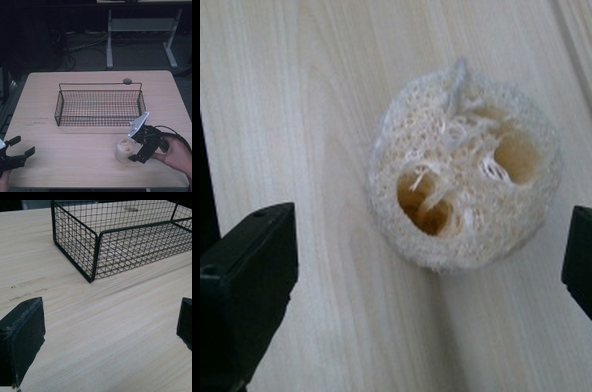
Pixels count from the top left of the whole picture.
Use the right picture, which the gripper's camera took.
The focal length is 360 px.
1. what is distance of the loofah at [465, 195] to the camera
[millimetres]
108 mm or so.
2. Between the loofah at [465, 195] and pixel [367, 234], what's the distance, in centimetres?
Somewhere around 8.6 cm.
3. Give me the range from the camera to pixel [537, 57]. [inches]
The camera is 7.6 in from pixel [537, 57].
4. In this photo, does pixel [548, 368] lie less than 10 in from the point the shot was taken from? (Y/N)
Y
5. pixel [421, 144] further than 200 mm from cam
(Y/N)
N
